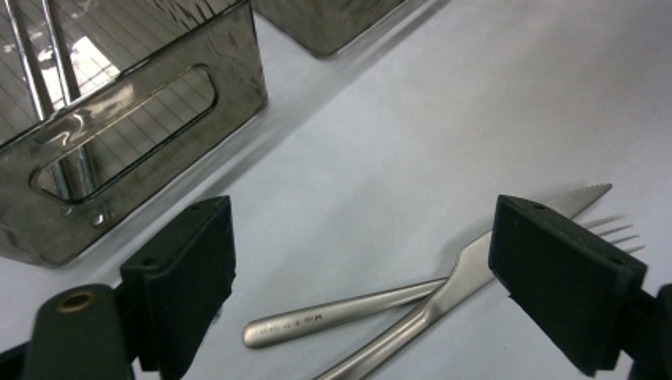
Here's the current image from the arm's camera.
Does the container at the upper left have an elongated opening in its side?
Yes, there is an elongated opening in its side.

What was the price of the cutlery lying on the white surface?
Cannot tell from the photo.

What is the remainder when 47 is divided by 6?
The remainder when 47 is divided by 6 is 5.

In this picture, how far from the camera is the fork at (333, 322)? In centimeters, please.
Depth: 16.4 centimeters.

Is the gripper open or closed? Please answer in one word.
Open

